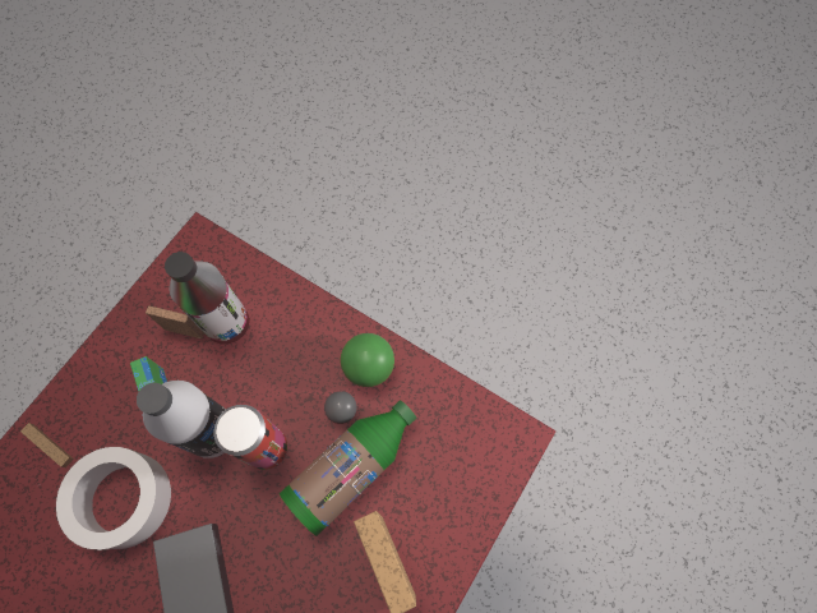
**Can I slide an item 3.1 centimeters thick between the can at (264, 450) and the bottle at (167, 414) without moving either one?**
no

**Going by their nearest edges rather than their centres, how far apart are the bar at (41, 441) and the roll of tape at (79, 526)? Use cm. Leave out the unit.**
2.9

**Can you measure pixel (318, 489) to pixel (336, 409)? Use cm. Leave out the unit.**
9.9

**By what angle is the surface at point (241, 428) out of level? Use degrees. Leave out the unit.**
0

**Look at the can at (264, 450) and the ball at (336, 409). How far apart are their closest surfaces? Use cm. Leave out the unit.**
5.6

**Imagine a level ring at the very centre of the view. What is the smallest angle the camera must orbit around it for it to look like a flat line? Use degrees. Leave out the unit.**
69

